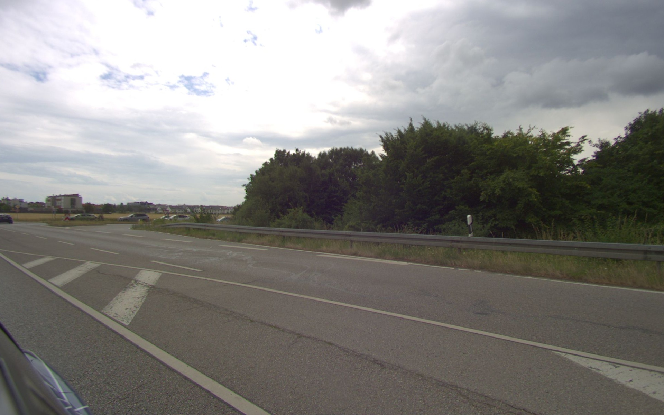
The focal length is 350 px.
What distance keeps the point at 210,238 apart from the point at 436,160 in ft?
41.8

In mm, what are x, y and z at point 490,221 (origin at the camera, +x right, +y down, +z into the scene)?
(6474, 592, 13618)

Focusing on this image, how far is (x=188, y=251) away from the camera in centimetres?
1311

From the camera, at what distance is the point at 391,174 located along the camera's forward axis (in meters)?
17.8

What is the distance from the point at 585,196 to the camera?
52.2 feet

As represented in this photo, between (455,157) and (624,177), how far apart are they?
701 cm

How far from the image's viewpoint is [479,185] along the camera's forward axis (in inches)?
655

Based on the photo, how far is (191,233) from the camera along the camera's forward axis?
22580 millimetres

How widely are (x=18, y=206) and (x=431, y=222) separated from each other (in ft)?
265

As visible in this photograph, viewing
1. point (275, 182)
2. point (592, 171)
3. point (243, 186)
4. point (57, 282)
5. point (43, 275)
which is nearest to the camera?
point (57, 282)

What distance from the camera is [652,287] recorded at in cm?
623

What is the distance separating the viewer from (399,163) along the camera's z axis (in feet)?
58.9

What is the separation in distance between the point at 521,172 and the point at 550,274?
9.49m

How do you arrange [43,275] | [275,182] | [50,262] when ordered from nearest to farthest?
1. [43,275]
2. [50,262]
3. [275,182]

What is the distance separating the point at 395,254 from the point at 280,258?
348cm

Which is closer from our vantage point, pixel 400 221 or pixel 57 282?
pixel 57 282

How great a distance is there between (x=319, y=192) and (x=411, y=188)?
1393cm

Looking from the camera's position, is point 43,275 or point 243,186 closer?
point 43,275

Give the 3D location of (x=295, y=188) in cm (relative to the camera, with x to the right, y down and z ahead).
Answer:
(-232, -129, 2525)

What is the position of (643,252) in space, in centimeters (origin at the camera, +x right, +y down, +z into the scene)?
(625, 89, 681)

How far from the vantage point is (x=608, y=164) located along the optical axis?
16.8 metres

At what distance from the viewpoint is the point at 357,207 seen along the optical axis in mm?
20654
